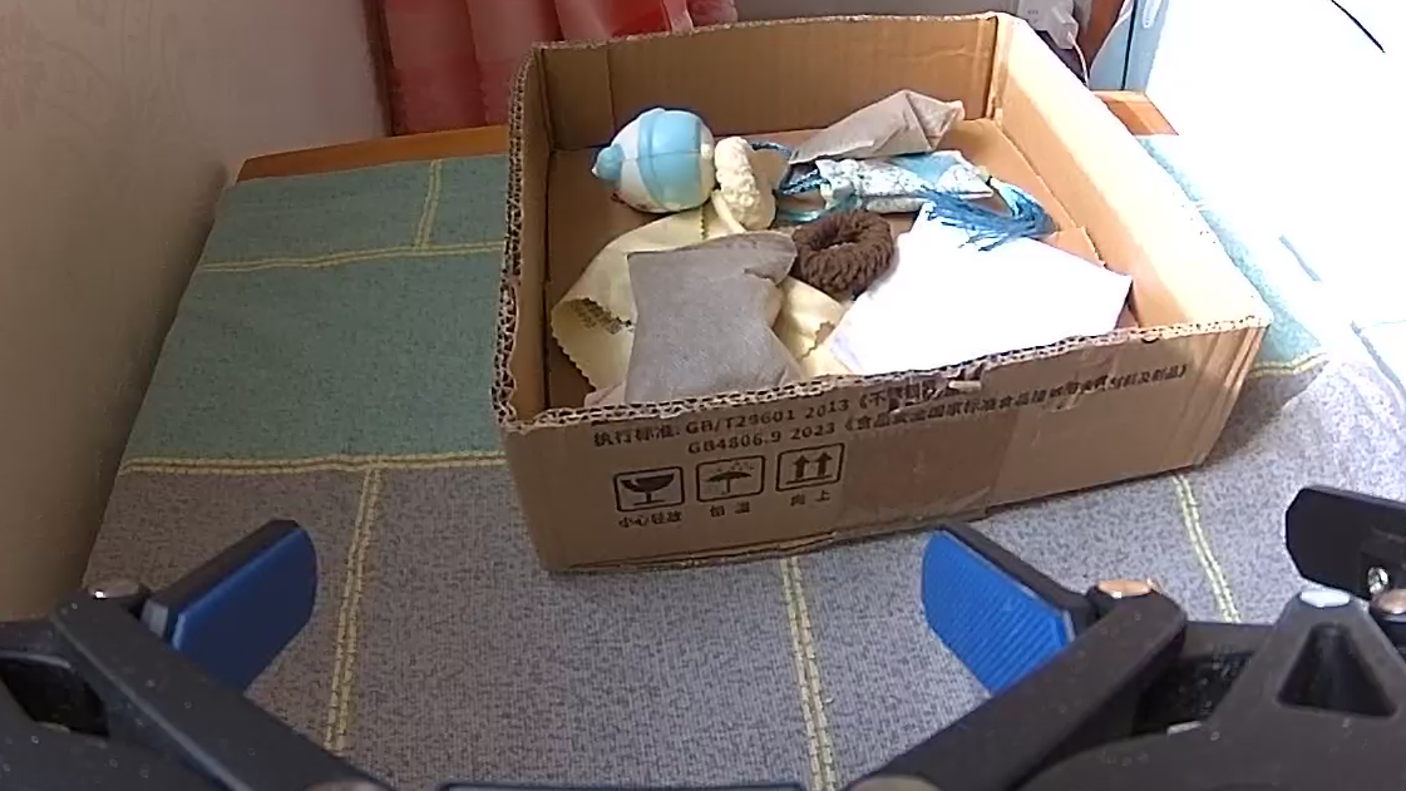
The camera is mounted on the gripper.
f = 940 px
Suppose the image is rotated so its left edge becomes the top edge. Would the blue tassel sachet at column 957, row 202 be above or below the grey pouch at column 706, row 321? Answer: below
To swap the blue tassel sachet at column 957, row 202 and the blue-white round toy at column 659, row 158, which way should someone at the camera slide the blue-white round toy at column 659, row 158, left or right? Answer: right
